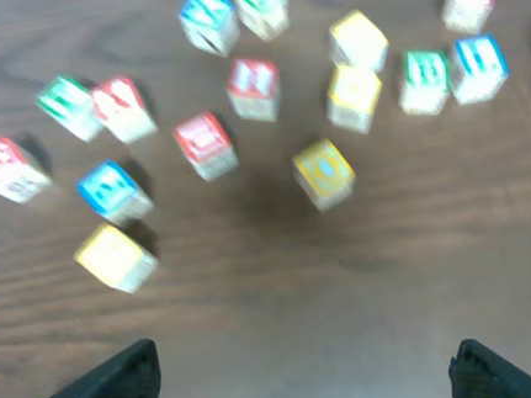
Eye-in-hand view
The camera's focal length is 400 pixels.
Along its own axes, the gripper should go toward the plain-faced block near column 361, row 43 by 4.5 cm to the right and 6.1 cm up.
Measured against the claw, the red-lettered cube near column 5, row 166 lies left.
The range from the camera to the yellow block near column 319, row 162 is 27.3 cm.
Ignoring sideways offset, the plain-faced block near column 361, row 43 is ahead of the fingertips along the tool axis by 25.9 cm.
